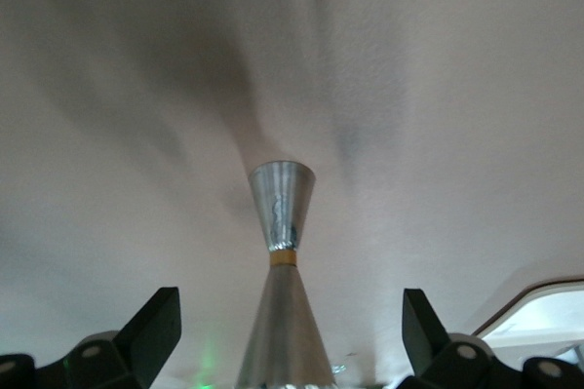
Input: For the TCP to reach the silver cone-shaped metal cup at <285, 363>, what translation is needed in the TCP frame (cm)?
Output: Left by 0.2cm, down by 1.8cm, back by 1.0cm
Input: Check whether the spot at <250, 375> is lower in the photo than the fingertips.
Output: Yes
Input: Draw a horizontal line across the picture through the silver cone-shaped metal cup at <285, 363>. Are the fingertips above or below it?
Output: Above
